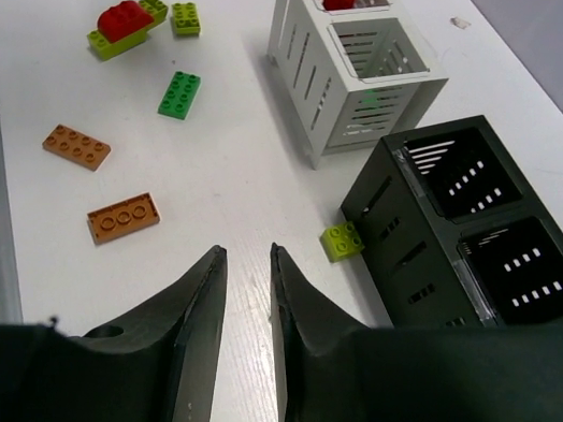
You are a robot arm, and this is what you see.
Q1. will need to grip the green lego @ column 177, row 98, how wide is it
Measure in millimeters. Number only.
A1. 31

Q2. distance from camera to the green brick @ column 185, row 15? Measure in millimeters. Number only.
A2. 547

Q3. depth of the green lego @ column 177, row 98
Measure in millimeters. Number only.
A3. 496

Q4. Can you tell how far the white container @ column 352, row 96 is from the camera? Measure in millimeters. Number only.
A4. 378

